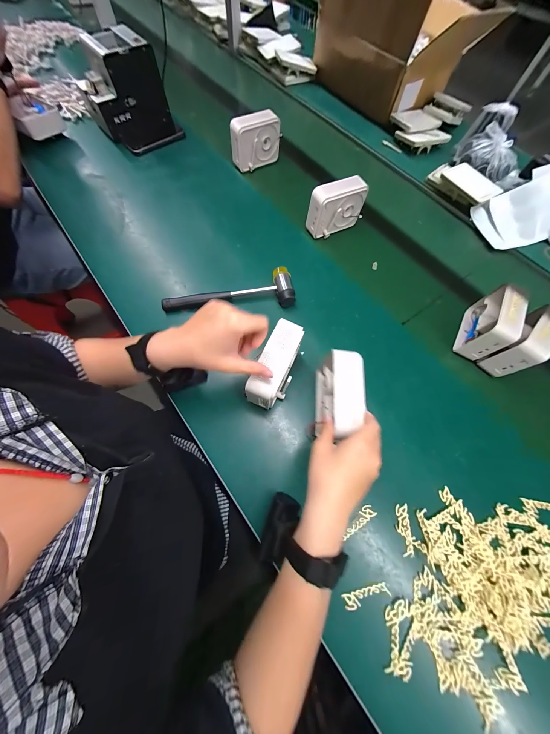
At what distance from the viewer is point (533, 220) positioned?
1.899ft

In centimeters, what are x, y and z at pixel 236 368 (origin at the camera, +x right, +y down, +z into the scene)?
(-4.8, 0.2, 28.6)

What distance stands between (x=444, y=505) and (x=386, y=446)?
11.4 cm

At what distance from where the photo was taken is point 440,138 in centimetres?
69.8

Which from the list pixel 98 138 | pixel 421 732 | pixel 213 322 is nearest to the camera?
pixel 213 322

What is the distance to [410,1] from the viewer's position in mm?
603

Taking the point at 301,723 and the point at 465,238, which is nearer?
the point at 301,723

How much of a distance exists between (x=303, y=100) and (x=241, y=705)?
54.97 inches

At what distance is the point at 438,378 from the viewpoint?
44.0 cm

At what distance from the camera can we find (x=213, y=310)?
0.871ft

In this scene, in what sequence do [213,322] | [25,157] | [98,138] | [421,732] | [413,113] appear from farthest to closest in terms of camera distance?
1. [413,113]
2. [98,138]
3. [25,157]
4. [421,732]
5. [213,322]

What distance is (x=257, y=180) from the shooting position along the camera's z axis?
65.4 cm

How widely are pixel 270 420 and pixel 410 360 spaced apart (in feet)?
0.974

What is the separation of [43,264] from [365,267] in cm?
92.6

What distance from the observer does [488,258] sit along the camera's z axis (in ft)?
1.944

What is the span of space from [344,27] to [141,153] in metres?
0.785

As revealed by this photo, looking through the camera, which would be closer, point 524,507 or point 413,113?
point 524,507

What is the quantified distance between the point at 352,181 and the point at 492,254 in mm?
412

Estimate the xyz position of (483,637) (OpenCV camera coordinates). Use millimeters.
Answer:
(266, 344, 296)

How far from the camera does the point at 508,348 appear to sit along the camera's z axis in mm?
395

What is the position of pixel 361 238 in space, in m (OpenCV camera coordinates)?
(0.210, -0.311, 0.566)

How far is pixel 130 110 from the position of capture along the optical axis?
619 millimetres

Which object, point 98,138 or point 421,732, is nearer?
point 421,732
